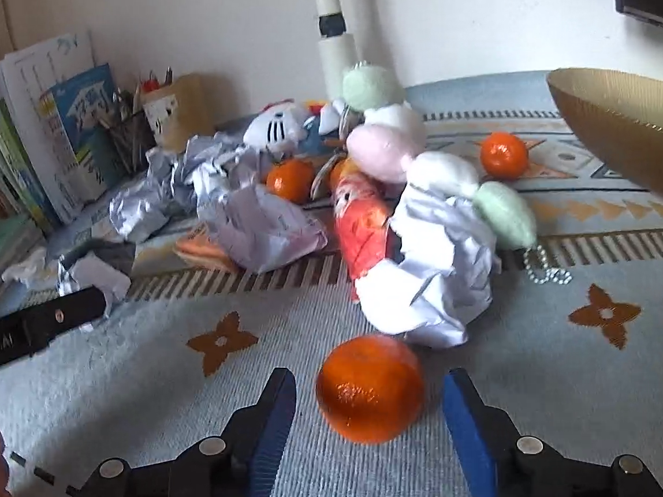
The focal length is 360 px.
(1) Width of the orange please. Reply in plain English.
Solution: About 3.8 cm, judging by the image.
